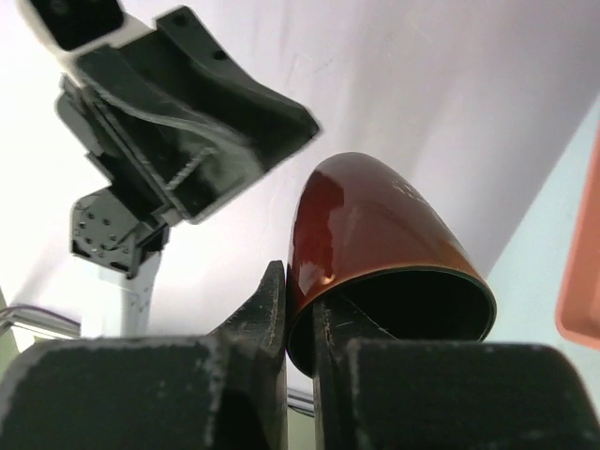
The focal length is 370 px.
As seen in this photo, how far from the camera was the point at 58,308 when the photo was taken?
2.841 ft

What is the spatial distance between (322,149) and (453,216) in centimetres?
21.9

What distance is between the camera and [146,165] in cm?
18.9

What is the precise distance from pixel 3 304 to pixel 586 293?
1152 millimetres

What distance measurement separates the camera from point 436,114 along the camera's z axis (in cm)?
47.8

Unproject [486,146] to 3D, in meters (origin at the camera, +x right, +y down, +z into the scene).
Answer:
(0.243, -0.108, 0.487)

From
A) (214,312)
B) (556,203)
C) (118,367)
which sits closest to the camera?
(118,367)

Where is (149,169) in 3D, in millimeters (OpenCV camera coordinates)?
(-80, -30, 189)

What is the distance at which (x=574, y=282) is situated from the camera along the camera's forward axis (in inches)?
11.38

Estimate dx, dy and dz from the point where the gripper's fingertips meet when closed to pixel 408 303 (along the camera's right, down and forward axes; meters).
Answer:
(0.045, 0.015, 0.006)

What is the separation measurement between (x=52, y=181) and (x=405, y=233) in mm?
742

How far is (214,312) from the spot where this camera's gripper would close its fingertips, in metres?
0.649

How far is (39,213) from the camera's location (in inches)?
28.03

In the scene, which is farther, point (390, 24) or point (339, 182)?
point (390, 24)

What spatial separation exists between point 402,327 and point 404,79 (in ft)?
1.297

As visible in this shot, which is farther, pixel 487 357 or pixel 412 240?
pixel 412 240

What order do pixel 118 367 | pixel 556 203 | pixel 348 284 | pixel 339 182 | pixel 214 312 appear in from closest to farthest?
pixel 118 367, pixel 348 284, pixel 339 182, pixel 556 203, pixel 214 312

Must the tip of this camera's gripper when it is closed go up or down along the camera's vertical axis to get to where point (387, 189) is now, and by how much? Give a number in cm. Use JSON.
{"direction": "up", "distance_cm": 3.1}

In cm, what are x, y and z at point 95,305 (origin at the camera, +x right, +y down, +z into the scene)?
(-19.5, 7.2, 33.8)

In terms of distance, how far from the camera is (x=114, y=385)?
1.26 inches

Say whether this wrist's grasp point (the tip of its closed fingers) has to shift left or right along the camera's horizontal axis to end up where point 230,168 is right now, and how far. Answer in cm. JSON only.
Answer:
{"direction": "left", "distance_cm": 3.1}

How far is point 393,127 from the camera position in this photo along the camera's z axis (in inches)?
19.53

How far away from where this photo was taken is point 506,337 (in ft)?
1.361

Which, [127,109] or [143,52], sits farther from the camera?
[143,52]

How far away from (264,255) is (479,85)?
0.416 m

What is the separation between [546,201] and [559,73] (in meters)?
0.158

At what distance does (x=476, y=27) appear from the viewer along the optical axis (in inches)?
16.55
